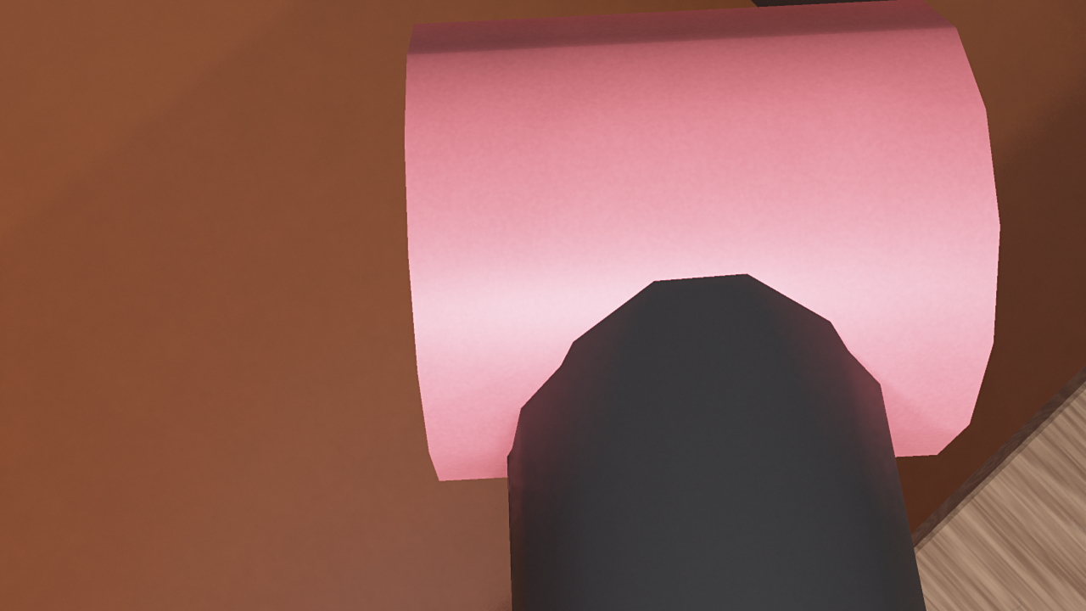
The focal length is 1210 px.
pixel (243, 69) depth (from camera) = 5 ft.
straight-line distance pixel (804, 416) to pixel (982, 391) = 4 ft.
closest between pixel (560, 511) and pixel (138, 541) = Pixel (560, 511).
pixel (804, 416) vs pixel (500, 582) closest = Pixel (804, 416).
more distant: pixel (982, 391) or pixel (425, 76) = Pixel (982, 391).
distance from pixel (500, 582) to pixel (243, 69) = 2 ft.
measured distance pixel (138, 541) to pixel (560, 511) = 4 ft.
